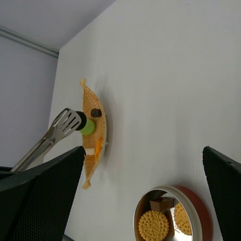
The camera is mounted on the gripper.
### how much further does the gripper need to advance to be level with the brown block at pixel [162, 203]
0.8 inches

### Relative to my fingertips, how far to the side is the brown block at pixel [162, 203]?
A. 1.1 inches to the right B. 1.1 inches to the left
A

